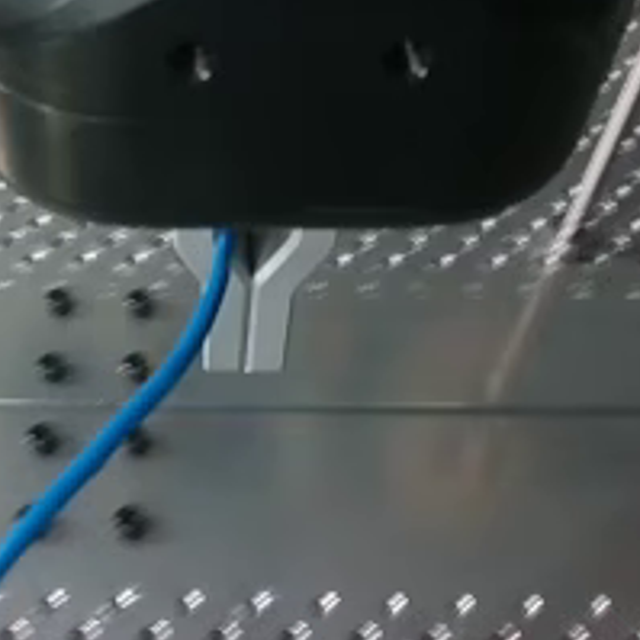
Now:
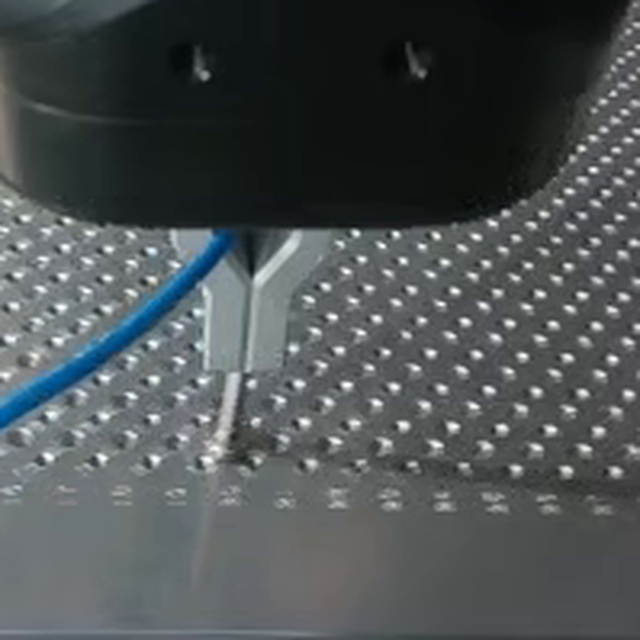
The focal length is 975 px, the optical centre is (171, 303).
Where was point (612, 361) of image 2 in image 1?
out of view
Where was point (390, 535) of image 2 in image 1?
out of view
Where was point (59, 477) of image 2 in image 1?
[409, 276]
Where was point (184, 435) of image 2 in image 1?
[519, 238]
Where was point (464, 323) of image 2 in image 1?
out of view
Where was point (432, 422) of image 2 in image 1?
out of view
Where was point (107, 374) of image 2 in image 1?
hidden
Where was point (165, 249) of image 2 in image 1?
hidden
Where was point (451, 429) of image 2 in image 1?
out of view
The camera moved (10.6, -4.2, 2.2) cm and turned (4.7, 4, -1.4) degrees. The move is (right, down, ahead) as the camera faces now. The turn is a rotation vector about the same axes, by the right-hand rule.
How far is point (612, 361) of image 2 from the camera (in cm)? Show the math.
Match in image 1: out of view, so can't triangulate
Estimated depth ≈ 42.8 cm
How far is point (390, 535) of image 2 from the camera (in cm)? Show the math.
Match in image 1: out of view, so can't triangulate
Estimated depth ≈ 35.2 cm
